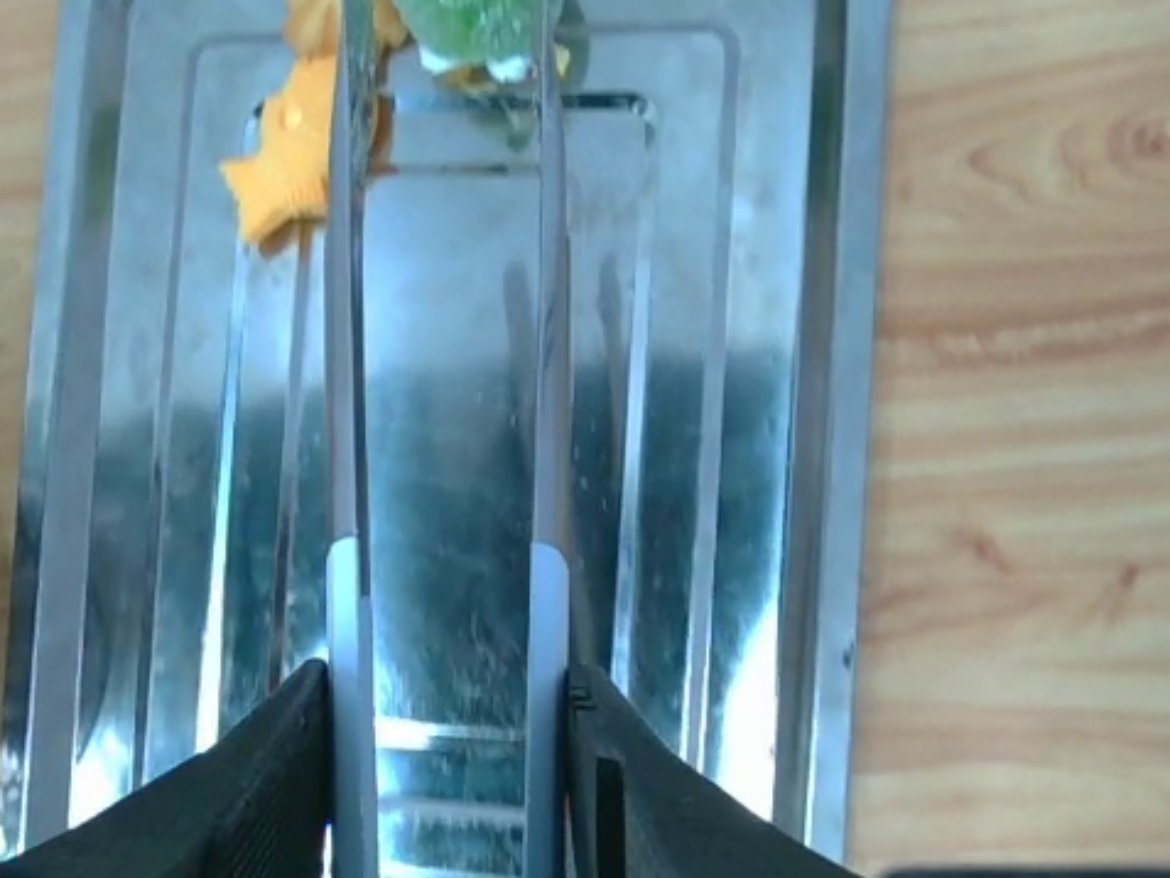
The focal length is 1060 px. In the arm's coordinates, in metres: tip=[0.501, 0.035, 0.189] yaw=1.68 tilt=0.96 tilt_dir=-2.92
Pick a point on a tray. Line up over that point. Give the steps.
Tray: pixel (727, 57)
Where the gripper would land: (573, 666)
Error right in the picture ≈ 0.049 m
Error up in the picture ≈ 0.182 m
Picture right, in the arm's axes = (cos(yaw), sin(yaw)) = (cos(1.68), sin(1.68)) = (-0.109, 0.994)
Picture up, in the arm's axes = (-sin(yaw), cos(yaw)) = (-0.994, -0.109)
Move = error right * picture right + error up * picture up = 0.049 * (-0.109, 0.994) + 0.182 * (-0.994, -0.109) = (-0.186, 0.029) m
Target = tip + move = (0.501, 0.035) + (-0.186, 0.029) = (0.315, 0.064) m
Distance to move = sqrt((-0.186)^2 + 0.029^2) = 0.188 m
Lined up to begin with (within 0.02 m)? 0.188 >= 0.02, so no
